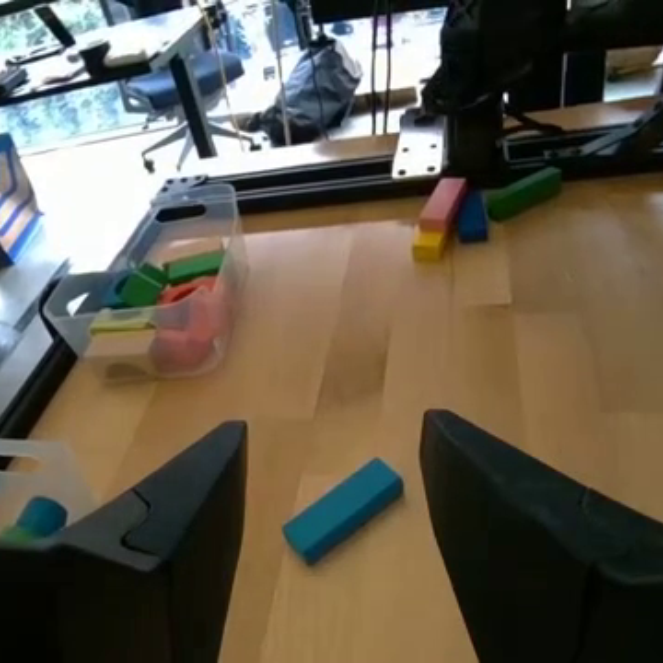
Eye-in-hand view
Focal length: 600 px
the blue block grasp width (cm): 2.9
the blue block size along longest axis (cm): 7.9
